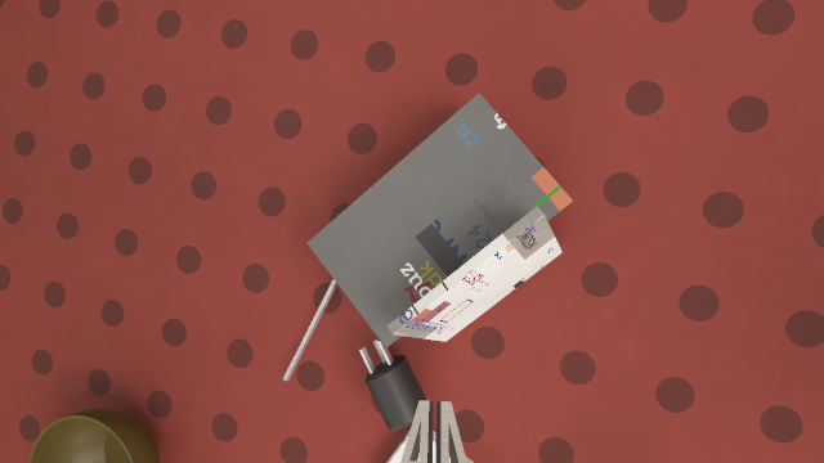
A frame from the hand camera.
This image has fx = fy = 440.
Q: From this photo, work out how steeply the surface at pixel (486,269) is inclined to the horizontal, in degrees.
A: 69 deg
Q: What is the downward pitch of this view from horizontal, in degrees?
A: 78 deg
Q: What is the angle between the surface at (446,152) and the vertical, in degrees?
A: 90 deg
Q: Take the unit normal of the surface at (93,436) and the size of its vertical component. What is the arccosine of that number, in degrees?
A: 42 deg
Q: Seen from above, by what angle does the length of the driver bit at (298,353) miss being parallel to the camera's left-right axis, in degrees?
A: 62 deg
